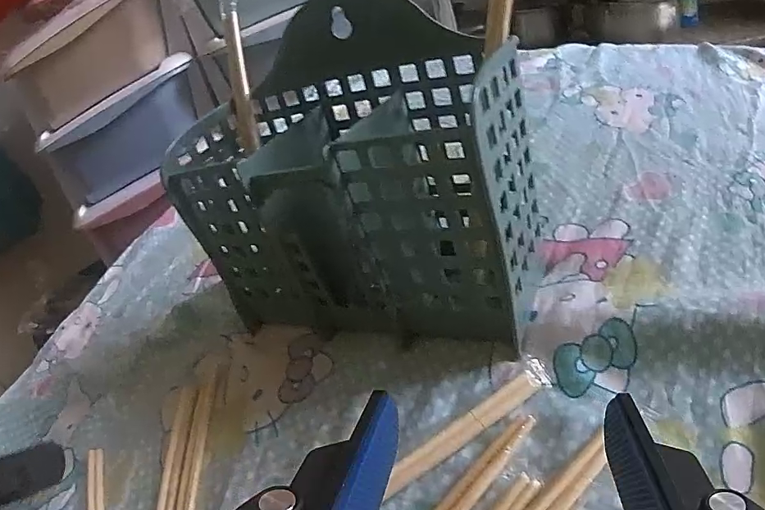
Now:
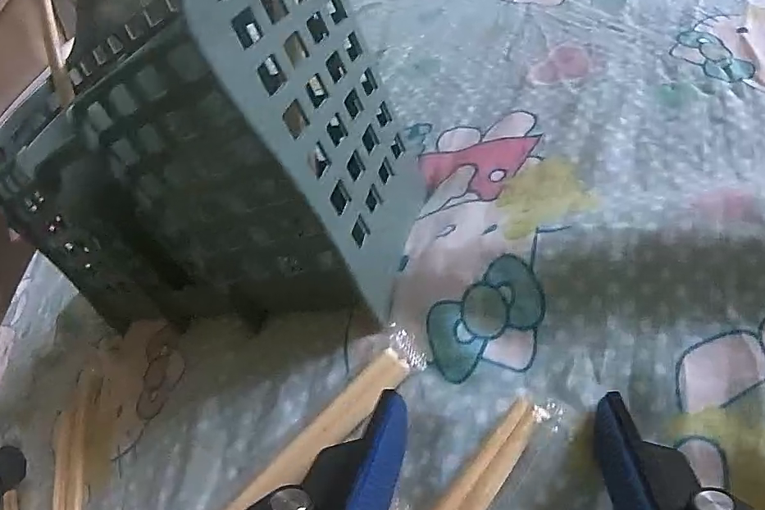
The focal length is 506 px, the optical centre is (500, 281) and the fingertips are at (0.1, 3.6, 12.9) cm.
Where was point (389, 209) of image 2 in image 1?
[530, 275]
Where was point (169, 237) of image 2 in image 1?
[363, 262]
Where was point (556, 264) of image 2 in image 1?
[648, 328]
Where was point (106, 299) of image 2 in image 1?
[247, 301]
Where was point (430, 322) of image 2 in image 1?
[556, 356]
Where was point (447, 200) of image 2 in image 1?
[563, 276]
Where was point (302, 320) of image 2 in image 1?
[450, 344]
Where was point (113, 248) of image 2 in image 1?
[295, 260]
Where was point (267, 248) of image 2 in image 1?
[448, 287]
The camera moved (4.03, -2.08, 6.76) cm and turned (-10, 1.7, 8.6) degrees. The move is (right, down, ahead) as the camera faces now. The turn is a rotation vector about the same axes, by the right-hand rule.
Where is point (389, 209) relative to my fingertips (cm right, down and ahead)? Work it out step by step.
Match in image 1: (530, 275)
Lens distortion: small
Corrected for the turn = (530, 275) rotated by (10, -1.7, -8.6) degrees = (507, 183)
Shift in x = 507 - 389 = 118 px
Pixels from centre = 507 - 500 = 7 px
Depth = (focal length × move right - pixels from centre × move ahead) / shift = (506 × 4.03 - 7 × 6.76) / 118 = (2039.18 - 47.32) / 118 = 1991.86 / 118 = 16.9 cm
Right of the camera = (x - centre x) × depth / focal length = (389 - 500) × 16.9 / 506 = -3.7 cm
Down from the camera = (y - centre y) × depth / focal length = (209 - 281) × 16.9 / 506 = -2.4 cm
Offset = (right, down, depth) - fingertips = (-3.7, -2.4, 16.9) - (0.1, 3.6, 12.9) = (-3.8, -6.0, 4.0) cm
If I closed now, would that point be between the fingertips? no
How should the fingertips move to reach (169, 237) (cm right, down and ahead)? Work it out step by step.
Match in image 1: (363, 262)
Lens distortion: too large to triangulate
Depth by eye ≈ 14.1 cm
Right of the camera ≈ -11.0 cm
Down from the camera ≈ -1.5 cm
Offset = (right, down, depth) - fingertips = (-11.0, -1.5, 14.1) - (0.1, 3.6, 12.9) = (-11.1, -5.1, 1.2) cm
If I closed now, would that point be between the fingertips? no
